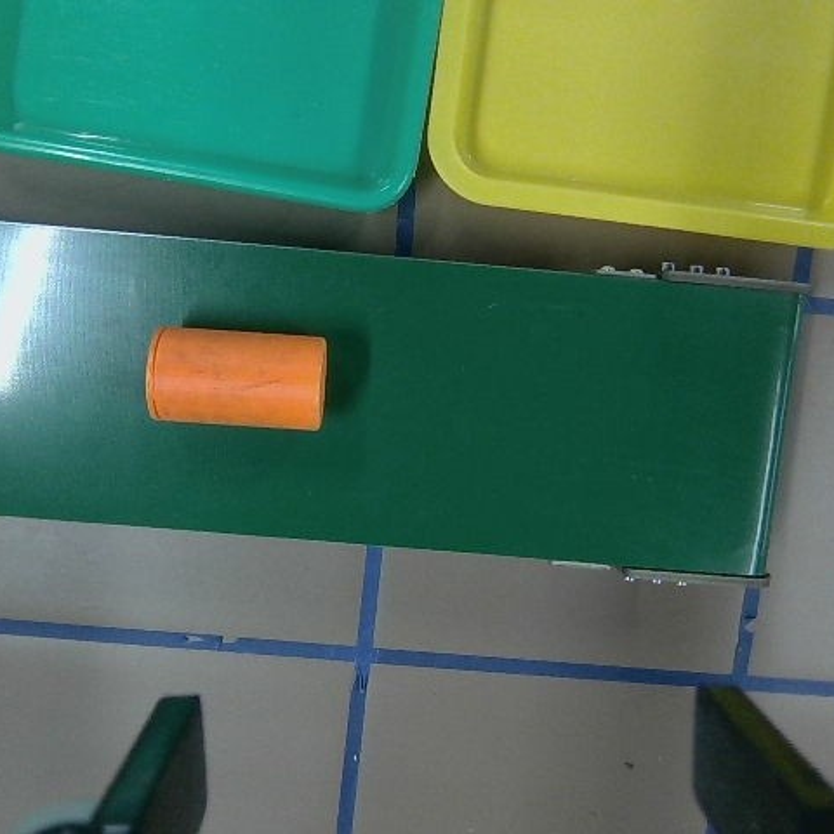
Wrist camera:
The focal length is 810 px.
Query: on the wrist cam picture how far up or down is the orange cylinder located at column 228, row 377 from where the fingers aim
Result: up by 5.1 centimeters
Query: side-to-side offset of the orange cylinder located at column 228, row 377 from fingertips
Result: left by 8.6 centimeters
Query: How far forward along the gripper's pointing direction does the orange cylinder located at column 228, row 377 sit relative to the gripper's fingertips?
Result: 22.6 centimeters
